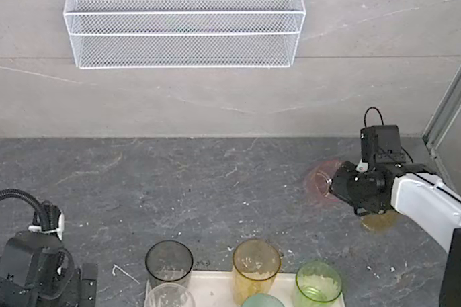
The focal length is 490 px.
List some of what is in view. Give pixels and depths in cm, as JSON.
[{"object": "dark grey tumbler glass", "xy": [163, 257], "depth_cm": 85.9}, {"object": "small green glass", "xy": [318, 283], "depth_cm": 96.0}, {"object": "tall amber tumbler glass", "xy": [253, 275], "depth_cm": 83.0}, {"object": "clear tumbler glass", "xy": [169, 306], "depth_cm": 87.4}, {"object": "white wire mesh basket", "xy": [250, 27], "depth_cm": 90.6}]
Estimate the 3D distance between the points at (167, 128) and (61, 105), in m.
0.27
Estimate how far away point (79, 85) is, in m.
1.15
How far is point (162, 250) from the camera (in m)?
0.85
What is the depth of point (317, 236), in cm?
105.2
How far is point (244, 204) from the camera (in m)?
1.11
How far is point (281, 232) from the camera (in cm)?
106.5
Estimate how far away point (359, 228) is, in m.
1.07
